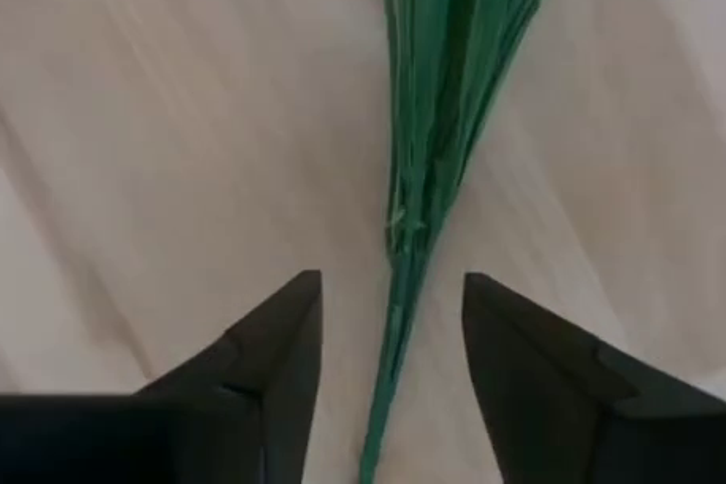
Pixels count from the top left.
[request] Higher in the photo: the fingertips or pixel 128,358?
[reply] The fingertips are higher in the photo.
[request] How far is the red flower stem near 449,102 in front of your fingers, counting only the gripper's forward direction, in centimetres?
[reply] 5.1 centimetres or so.
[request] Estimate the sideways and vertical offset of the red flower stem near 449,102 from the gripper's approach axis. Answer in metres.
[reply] The gripper should go 0.019 metres to the right and 0.031 metres up.
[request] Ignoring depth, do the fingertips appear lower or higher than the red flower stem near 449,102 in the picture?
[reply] In the picture, the fingertips appear lower than the red flower stem near 449,102.
